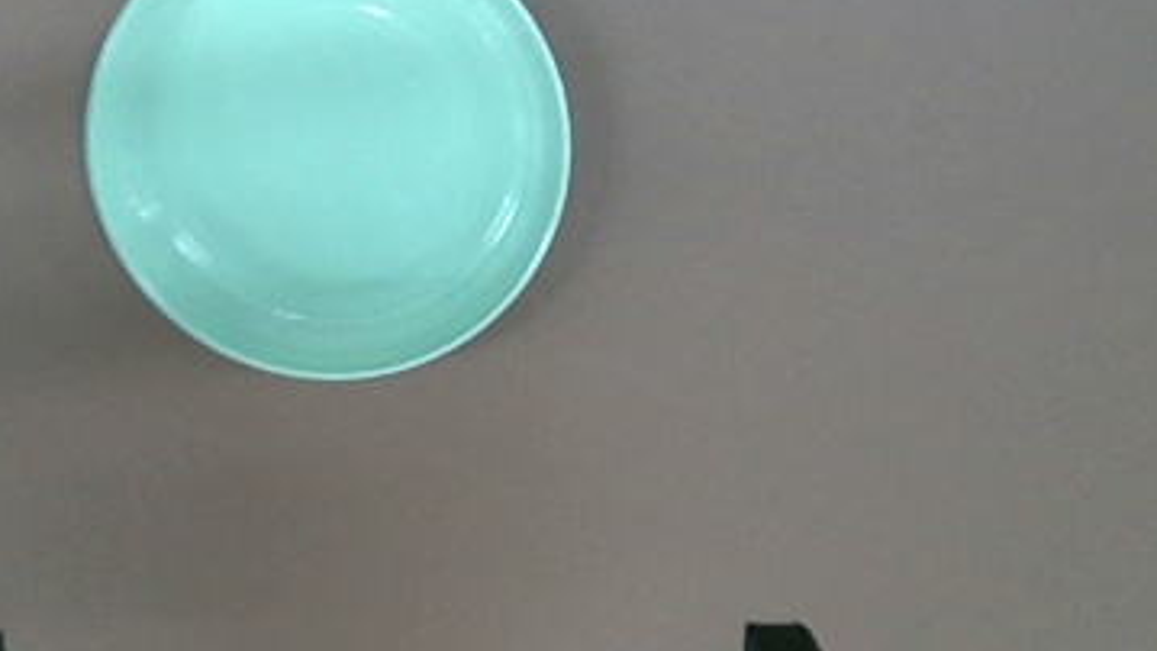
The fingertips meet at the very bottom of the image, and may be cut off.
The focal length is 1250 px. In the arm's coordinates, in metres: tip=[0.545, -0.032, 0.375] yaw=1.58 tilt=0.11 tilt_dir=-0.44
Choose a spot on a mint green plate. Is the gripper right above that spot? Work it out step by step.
Mint green plate: at (327, 111)
Spot straight below the gripper: (466, 146)
Error right in the picture: about -0.059 m
Error up in the picture: about 0.016 m
Picture right, in the arm's axes = (cos(yaw), sin(yaw)) = (cos(1.58), sin(1.58)) = (-0.009, 1.000)
Picture up, in the arm's axes = (-sin(yaw), cos(yaw)) = (-1.000, -0.009)
Move = error right * picture right + error up * picture up = -0.059 * (-0.009, 1.000) + 0.016 * (-1.000, -0.009) = (-0.015, -0.059) m
Goal = tip + move = (0.545, -0.032) + (-0.015, -0.059) = (0.530, -0.091) m
Length of the move = sqrt((-0.015)^2 + (-0.059)^2) = 0.061 m
Lined up (within 0.02 m)? 0.061 >= 0.02, so no
